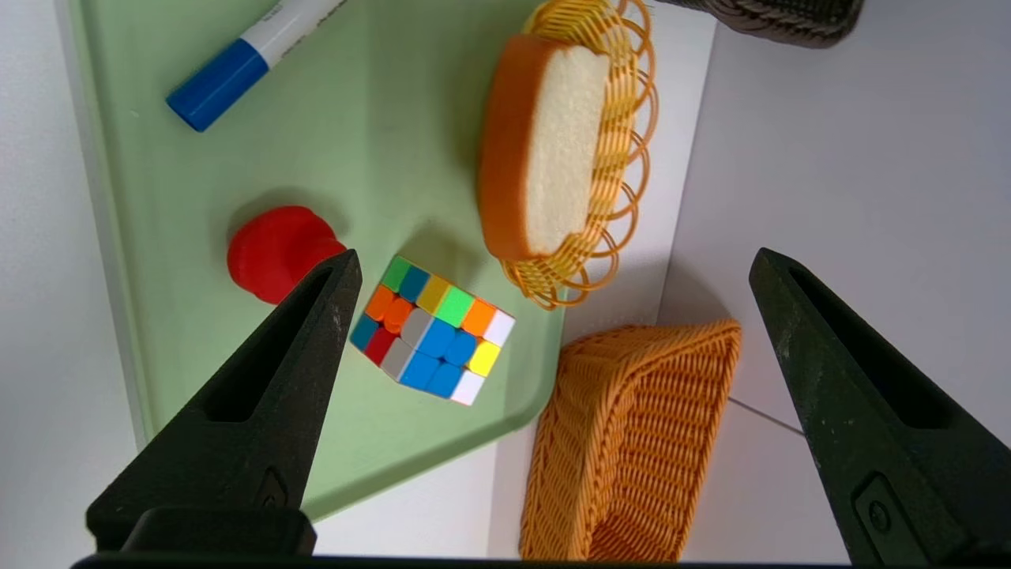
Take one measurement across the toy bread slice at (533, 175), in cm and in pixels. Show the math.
Actual span ~ 9.2 cm
Edges: (521, 260), (554, 41)
Span in pixels = sqrt((554 - 521)**2 + (260 - 41)**2) = 221 px
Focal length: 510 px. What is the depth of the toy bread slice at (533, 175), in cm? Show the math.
Depth = focal length * actual span / span in pixels = 510 * 9.2 / 221 = 21.2 cm
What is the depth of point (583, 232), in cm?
34.0
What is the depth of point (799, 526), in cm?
44.4
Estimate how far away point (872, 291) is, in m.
0.38
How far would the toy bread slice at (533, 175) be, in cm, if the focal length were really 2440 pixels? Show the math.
Depth = focal length * actual span / span in pixels = 2440 * 9.2 / 221 = 101.6 cm
